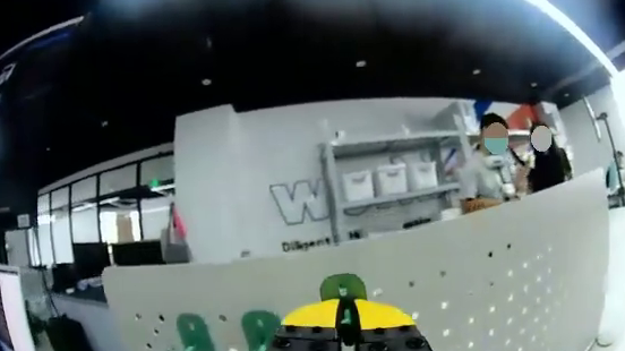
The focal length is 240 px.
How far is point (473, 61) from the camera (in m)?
2.34
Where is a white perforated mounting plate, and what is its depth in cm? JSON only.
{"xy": [487, 274], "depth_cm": 16.3}
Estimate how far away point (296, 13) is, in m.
1.53
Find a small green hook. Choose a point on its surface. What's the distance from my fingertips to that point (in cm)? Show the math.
Where the fingertips would meet: at (338, 280), depth ≈ 12.4 cm
Small green hook: at (342, 287), depth ≈ 11.9 cm
Ahead = object depth − fingertip depth = 11.9 − 12.4 = -0.5 cm
Right of the fingertips ≈ 0.2 cm
Down from the fingertips ≈ 0.2 cm
Distance = √(ahead² + right² + down²) = √((-0.5)² + 0.2² + 0.2²) = 0.6 cm
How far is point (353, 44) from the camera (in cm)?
198.8
